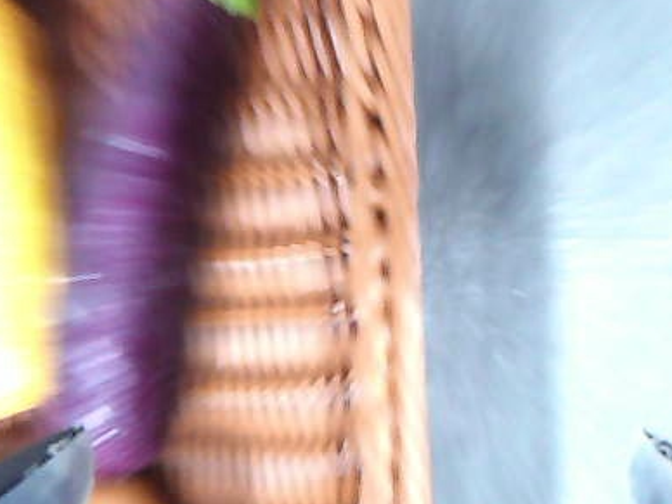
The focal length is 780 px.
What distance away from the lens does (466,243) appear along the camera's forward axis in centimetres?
22.8

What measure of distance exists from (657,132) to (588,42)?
0.03m

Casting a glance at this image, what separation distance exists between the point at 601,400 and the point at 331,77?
120 mm

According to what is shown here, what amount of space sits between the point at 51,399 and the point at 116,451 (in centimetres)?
2.5

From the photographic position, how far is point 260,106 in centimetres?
23.3

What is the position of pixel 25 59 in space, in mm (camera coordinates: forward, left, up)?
(235, 89, 55)

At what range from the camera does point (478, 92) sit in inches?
8.75

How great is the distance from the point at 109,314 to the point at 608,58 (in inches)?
5.89

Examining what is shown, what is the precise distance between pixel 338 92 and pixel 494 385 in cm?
9.7

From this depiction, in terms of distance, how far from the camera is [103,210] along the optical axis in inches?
8.32

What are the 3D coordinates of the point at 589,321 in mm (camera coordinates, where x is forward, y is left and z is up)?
(217, -72, -20)

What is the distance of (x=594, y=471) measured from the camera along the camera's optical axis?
22.2 centimetres

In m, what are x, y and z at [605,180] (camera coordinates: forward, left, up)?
(0.212, -0.074, 0.019)

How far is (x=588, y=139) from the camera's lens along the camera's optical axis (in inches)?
8.37

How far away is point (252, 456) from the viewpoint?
0.25m

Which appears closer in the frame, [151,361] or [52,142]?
[151,361]

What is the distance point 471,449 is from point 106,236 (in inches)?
4.85

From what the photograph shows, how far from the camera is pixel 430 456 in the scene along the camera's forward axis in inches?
9.44

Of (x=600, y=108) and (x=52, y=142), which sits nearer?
(x=600, y=108)

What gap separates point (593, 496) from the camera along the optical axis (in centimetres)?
22.2

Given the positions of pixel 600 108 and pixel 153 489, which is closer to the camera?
pixel 600 108
